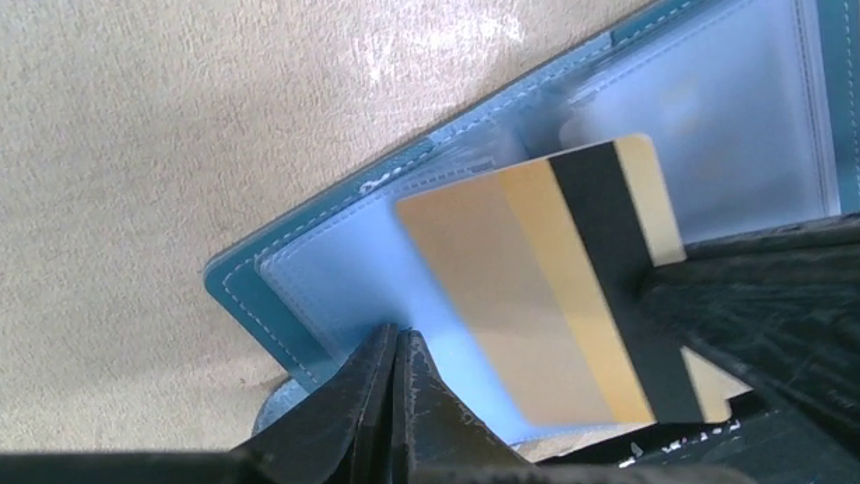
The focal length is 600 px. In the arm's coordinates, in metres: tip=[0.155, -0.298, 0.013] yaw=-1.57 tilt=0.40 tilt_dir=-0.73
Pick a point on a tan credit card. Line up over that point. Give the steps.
Tan credit card: at (540, 238)
Where the gripper would land: (389, 320)
Gap right in the picture ≈ 0.030 m
Gap up in the picture ≈ 0.032 m
Picture right, in the arm's axes = (cos(yaw), sin(yaw)) = (cos(-1.57), sin(-1.57)) = (0.001, -1.000)
Picture up, in the arm's axes = (-sin(yaw), cos(yaw)) = (1.000, 0.001)
Move = gap right × picture right + gap up × picture up = 0.030 × (0.001, -1.000) + 0.032 × (1.000, 0.001) = (0.032, -0.030) m
Target = tip + move = (0.155, -0.298) + (0.032, -0.030) = (0.187, -0.328) m
Length of the move = √(0.032² + (-0.030)²) = 0.044 m
Lined up already (within 0.02 m)? 0.044 ≥ 0.02, so no
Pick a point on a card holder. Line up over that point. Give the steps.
Card holder: at (722, 74)
Where the gripper would land: (389, 320)
Gap right in the picture ≈ 0.075 m
Gap up in the picture ≈ 0.062 m
Picture right, in the arm's axes = (cos(yaw), sin(yaw)) = (cos(-1.57), sin(-1.57)) = (0.001, -1.000)
Picture up, in the arm's axes = (-sin(yaw), cos(yaw)) = (1.000, 0.001)
Move = gap right × picture right + gap up × picture up = 0.075 × (0.001, -1.000) + 0.062 × (1.000, 0.001) = (0.062, -0.075) m
Target = tip + move = (0.155, -0.298) + (0.062, -0.075) = (0.217, -0.373) m
Length of the move = √(0.062² + (-0.075)²) = 0.097 m
Lined up already (within 0.02 m)? 0.097 ≥ 0.02, so no
